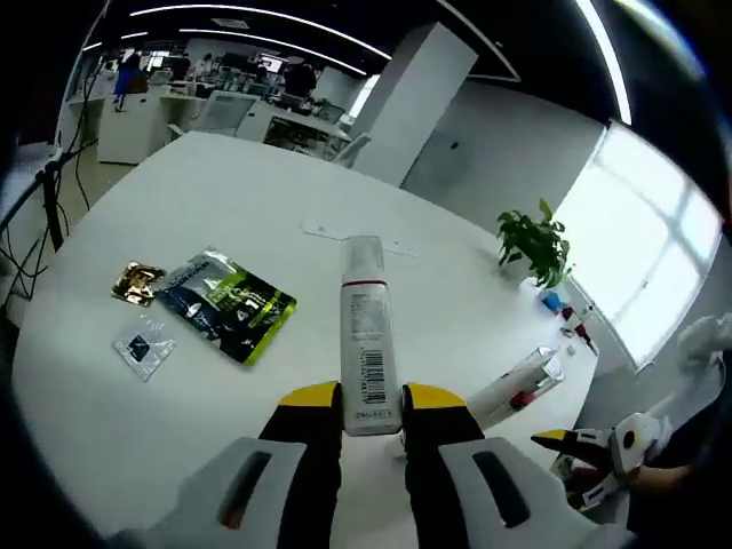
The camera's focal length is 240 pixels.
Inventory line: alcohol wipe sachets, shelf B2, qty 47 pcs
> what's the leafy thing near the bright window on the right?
It's a green plant.
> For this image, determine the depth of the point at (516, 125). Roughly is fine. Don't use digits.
two hundred nineteen centimetres
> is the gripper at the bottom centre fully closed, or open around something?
It's partly open, with its fingers on either side of an upright white container with a clear cap.
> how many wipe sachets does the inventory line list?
47 pcs
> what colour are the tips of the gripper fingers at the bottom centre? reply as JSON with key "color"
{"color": "yellow"}
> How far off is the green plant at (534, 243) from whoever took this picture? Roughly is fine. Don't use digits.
seventy-seven centimetres
